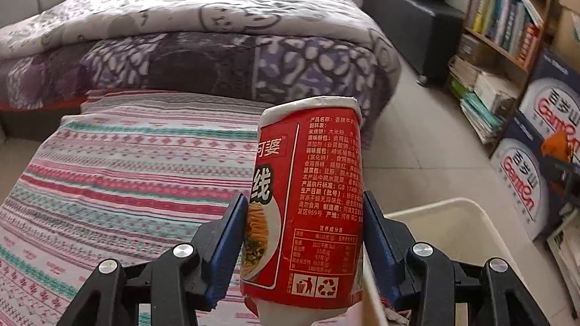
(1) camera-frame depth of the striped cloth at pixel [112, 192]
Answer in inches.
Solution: about 12.8 in
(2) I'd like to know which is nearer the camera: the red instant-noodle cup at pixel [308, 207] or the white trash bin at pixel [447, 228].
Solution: the red instant-noodle cup
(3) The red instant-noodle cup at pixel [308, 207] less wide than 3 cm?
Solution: no
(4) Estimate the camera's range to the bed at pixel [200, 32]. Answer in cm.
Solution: about 60.6 cm
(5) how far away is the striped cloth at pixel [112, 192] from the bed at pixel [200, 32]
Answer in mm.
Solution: about 448 mm
